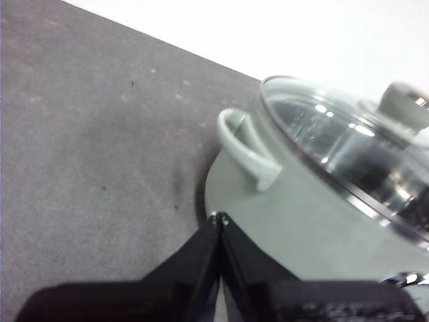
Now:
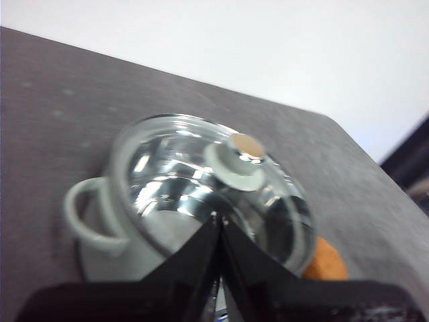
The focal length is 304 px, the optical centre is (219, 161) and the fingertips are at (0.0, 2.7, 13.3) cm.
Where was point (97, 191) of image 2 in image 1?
[242, 124]
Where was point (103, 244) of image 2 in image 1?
[255, 164]
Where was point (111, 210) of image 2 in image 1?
[260, 137]
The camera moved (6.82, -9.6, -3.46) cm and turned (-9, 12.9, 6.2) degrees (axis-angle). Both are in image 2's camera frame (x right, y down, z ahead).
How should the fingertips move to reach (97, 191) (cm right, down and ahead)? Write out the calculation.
Match in image 1: (242, 124)
Lens distortion: small
Without the rotation = (242, 124) rotated by (9, -12.9, -6.2) degrees = (166, 75)
Shift in y = 75 - 191 = -116 px
Pixels from centre = 75 - 161 = -86 px
Depth = (focal length * move down - pixels from centre * move ahead) / shift = (304 * (-9.6) - (-86) * (-3.46)) / (-116) = (-2918.4 - 297.56) / (-116) = -3215.96 / (-116) = 27.7 cm
Right of the camera = (x - centre x) * depth / focal length = (97 - 219) * 27.7 / 304 = -11.1 cm
Down from the camera = (y - centre y) * depth / focal length = (191 - 161) * 27.7 / 304 = 2.7 cm
Offset = (right, down, depth) - fingertips = (-11.1, 2.7, 27.7) - (0.0, 2.7, 13.3) = (-11.1, 0.0, 14.4) cm
Between the fingers? no
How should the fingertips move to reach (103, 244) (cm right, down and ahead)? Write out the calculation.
Match in image 1: (255, 164)
Lens distortion: small
Without the rotation = (255, 164) rotated by (9, -12.9, -6.2) degrees = (184, 116)
Shift in y = 116 - 244 = -128 px
Pixels from centre = 116 - 161 = -45 px
Depth = (focal length * move down - pixels from centre * move ahead) / shift = (304 * (-9.6) - (-45) * (-3.46)) / (-128) = (-2918.4 - 155.7) / (-128) = -3074.1 / (-128) = 24.0 cm
Right of the camera = (x - centre x) * depth / focal length = (103 - 219) * 24.0 / 304 = -9.2 cm
Down from the camera = (y - centre y) * depth / focal length = (244 - 161) * 24.0 / 304 = 6.6 cm
Offset = (right, down, depth) - fingertips = (-9.2, 6.6, 24.0) - (0.0, 2.7, 13.3) = (-9.2, 3.9, 10.7) cm
Between the fingers? no
